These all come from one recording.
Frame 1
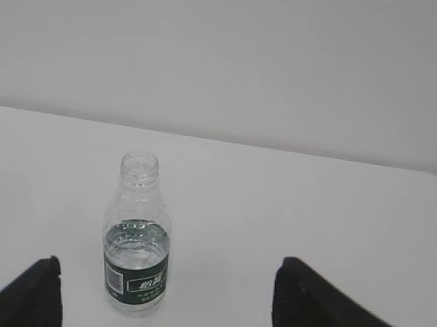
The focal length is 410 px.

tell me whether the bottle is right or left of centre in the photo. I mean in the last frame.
Left.
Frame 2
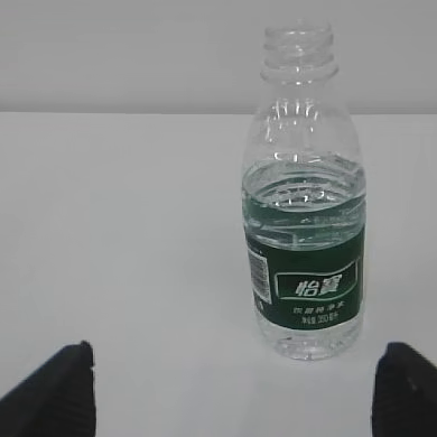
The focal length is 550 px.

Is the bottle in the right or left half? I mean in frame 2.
Right.
